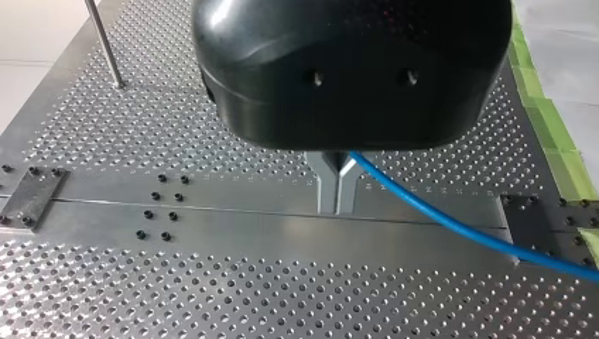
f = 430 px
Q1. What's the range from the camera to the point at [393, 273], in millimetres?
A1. Approx. 492 millimetres.

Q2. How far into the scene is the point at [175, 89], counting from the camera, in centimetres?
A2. Approx. 70.0 centimetres.

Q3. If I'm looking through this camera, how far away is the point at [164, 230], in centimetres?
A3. Approx. 52.3 centimetres.

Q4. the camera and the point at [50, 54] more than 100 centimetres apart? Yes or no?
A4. Yes.

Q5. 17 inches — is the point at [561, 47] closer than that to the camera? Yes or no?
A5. No.

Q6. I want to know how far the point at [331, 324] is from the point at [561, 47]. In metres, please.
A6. Approx. 0.709 metres.

